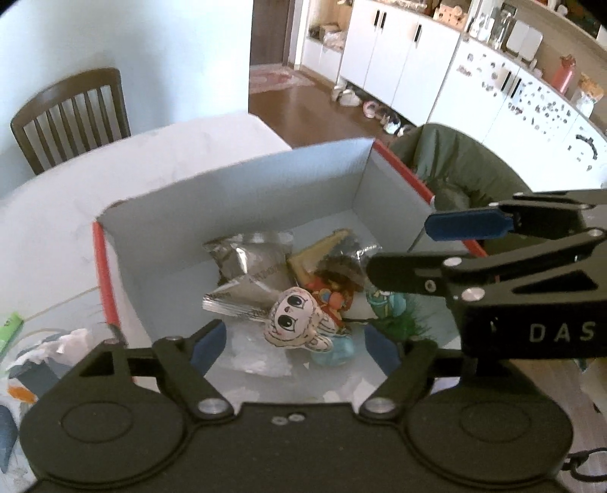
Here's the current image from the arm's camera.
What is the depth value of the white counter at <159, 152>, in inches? Close to 15.4 in.
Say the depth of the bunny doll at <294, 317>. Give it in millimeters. Depth: 202 mm.
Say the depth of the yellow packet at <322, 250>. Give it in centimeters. It's about 25.8 cm away.
